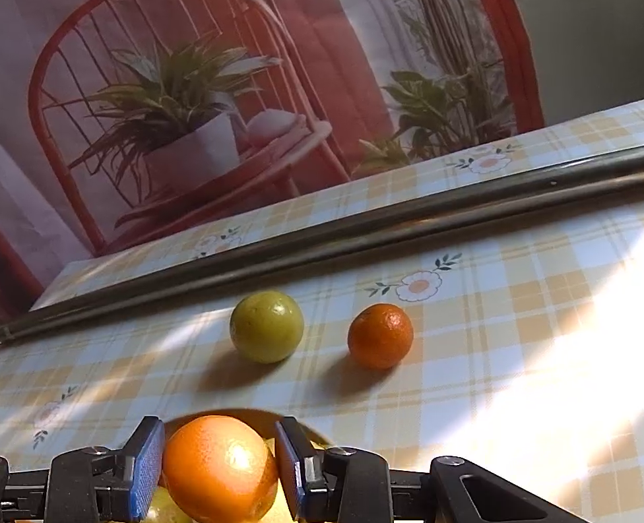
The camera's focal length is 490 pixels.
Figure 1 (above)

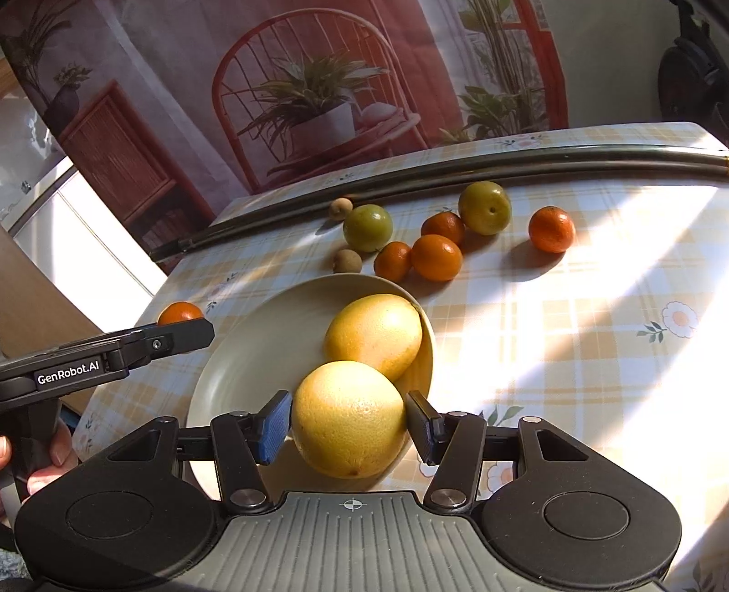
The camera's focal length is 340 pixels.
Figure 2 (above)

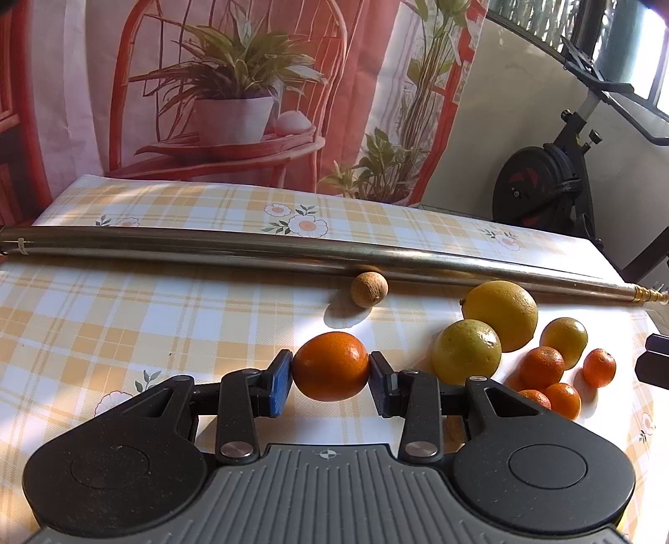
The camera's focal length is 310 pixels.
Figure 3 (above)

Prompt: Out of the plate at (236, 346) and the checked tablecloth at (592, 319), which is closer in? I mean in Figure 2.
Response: The checked tablecloth.

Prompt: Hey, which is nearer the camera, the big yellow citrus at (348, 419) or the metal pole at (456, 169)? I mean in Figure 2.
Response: The big yellow citrus.

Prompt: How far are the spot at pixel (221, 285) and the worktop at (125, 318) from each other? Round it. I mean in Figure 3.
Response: 8 cm.

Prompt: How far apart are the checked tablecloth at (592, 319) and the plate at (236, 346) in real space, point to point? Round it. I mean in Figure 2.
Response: 28 cm.

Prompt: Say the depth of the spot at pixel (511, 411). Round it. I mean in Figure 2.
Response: 17 cm.

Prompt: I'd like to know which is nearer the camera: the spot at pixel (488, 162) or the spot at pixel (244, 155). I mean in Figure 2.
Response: The spot at pixel (488, 162).

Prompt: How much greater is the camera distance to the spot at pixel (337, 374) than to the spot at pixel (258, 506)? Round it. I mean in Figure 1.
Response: 17 cm.

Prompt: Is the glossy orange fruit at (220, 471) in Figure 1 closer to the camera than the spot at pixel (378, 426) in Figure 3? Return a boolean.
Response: True

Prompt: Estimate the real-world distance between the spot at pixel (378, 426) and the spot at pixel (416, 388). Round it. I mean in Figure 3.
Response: 9 cm.

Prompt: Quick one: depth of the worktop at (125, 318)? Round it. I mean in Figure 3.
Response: 18 cm.

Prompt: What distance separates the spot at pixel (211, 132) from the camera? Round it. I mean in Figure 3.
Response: 44 cm.

